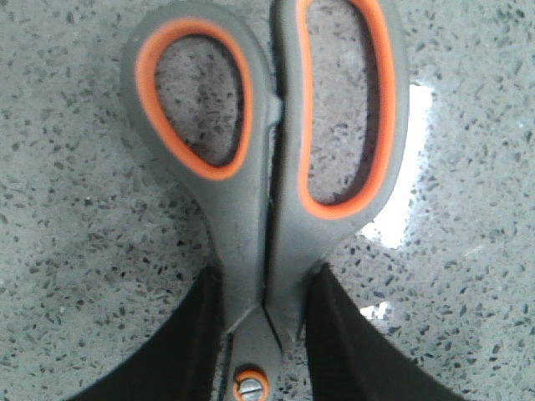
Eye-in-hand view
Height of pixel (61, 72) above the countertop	0.000 meters.
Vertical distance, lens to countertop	0.121 meters.
